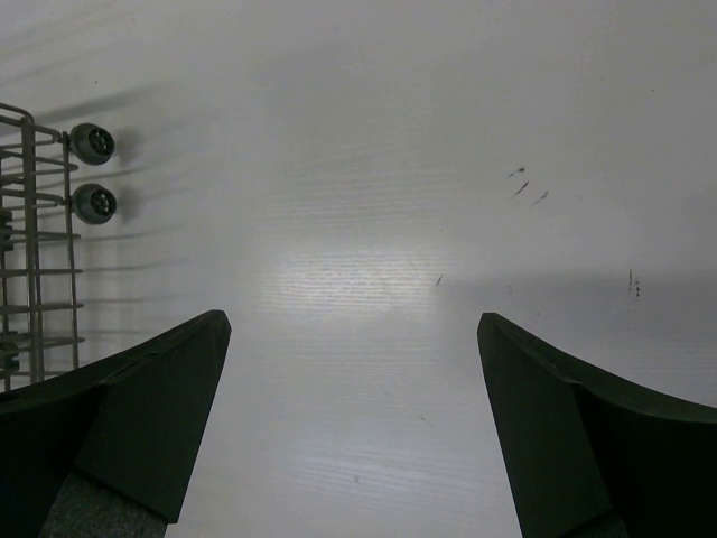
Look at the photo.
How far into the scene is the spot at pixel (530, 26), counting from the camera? 11.1in
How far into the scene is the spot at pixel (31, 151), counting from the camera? 13.5in
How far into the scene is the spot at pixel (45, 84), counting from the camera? 17.3in
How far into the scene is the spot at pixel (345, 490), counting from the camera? 12.9in
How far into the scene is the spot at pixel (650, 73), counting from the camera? 10.2in
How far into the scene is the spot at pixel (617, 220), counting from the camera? 10.4in
